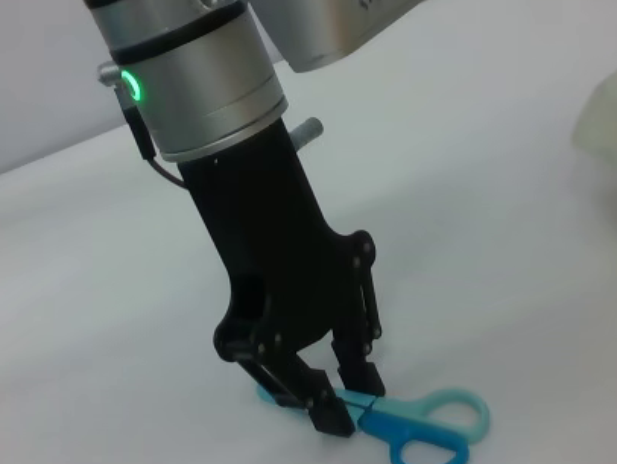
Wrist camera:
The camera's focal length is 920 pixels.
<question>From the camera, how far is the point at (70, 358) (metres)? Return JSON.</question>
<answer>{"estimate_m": 0.542}</answer>
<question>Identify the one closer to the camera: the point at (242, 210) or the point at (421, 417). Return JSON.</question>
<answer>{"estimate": "point at (242, 210)"}</answer>
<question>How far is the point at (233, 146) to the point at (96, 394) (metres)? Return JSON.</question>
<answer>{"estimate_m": 0.219}</answer>
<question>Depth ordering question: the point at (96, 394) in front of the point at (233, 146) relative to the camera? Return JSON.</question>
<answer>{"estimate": false}</answer>
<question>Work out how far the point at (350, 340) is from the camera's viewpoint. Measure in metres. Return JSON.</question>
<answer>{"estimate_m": 0.418}</answer>
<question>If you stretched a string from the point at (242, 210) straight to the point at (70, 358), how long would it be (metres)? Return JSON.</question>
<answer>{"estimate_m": 0.233}</answer>
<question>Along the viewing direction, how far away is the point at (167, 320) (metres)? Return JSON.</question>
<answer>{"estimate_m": 0.548}</answer>
